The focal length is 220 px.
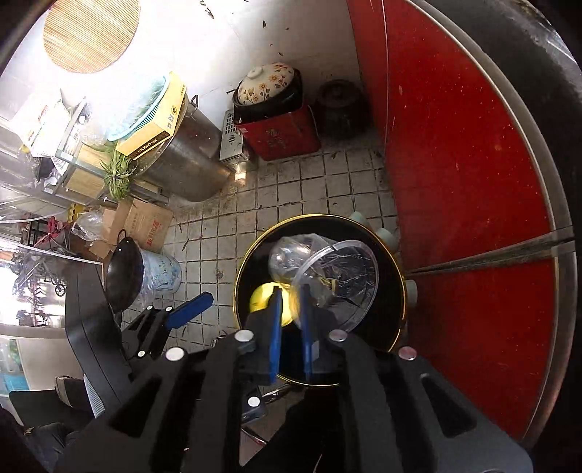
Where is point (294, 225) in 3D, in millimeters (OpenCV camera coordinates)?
(2, -19, 318)

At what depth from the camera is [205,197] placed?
102.0 cm

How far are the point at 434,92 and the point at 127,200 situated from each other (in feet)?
3.869

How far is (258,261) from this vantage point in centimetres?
34.0

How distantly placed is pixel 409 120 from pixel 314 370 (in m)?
0.408

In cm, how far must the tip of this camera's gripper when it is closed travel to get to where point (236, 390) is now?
7.6

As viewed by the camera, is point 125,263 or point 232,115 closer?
point 125,263

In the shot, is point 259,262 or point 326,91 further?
point 326,91

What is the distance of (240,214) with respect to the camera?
94.8cm

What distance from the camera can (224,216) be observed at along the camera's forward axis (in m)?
0.974

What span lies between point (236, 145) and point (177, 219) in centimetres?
53.1

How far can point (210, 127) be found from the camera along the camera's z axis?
81.4 cm

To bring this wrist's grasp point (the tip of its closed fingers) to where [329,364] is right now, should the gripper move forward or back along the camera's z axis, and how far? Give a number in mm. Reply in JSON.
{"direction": "back", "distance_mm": 60}

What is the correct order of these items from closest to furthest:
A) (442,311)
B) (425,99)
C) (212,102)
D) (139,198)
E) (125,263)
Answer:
(425,99), (442,311), (125,263), (212,102), (139,198)

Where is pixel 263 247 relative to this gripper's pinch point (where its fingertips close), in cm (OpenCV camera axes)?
(-4.5, -2.3, 20.3)

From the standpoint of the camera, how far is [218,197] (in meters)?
1.008

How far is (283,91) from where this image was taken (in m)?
0.609

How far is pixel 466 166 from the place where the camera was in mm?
162

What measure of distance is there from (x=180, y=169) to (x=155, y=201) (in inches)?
15.73

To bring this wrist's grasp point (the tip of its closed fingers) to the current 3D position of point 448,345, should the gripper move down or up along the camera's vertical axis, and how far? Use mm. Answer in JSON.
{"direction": "down", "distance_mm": 114}

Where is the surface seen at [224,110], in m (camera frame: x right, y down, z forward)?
(-0.324, -0.609, 0.894)

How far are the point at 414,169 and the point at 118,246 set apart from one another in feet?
3.682

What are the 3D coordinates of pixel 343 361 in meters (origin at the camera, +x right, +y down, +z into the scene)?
(0.018, 0.042, 0.068)

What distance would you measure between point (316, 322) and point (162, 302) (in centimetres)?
121.5

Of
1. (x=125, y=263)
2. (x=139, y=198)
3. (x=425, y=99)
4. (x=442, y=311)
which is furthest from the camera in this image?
(x=139, y=198)

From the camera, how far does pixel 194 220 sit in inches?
40.58
